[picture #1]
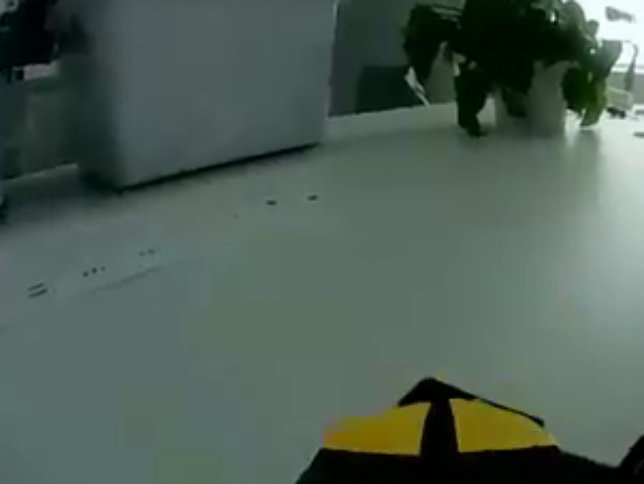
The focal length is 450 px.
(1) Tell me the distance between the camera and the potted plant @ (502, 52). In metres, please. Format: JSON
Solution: {"result_m": 0.625}
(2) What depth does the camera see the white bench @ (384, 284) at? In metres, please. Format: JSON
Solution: {"result_m": 0.212}
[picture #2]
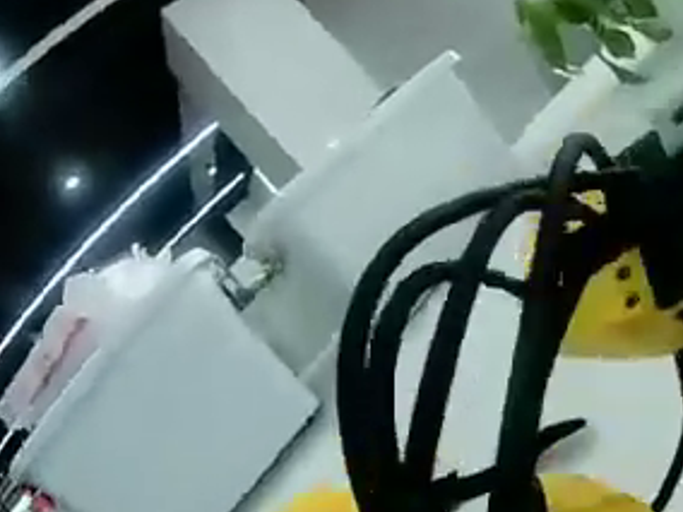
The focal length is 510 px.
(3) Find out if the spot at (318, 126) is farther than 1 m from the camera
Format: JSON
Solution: {"result": true}
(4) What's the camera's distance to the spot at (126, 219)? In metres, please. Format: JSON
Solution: {"result_m": 4.849}
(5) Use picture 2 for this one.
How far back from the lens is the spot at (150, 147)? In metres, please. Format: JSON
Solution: {"result_m": 4.428}
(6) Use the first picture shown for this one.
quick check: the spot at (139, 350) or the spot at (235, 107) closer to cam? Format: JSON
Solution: {"result": "spot at (139, 350)"}
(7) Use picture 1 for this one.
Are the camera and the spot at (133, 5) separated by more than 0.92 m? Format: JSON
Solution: {"result": false}
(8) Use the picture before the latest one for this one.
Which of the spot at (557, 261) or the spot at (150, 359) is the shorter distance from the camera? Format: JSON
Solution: {"result": "spot at (150, 359)"}
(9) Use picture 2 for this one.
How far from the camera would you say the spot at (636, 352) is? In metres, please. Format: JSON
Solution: {"result_m": 0.106}
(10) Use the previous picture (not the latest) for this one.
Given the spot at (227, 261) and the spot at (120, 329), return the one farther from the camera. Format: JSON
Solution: {"result": "spot at (227, 261)"}
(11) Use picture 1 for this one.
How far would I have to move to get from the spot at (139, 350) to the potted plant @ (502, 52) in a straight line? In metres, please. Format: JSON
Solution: {"result_m": 0.671}
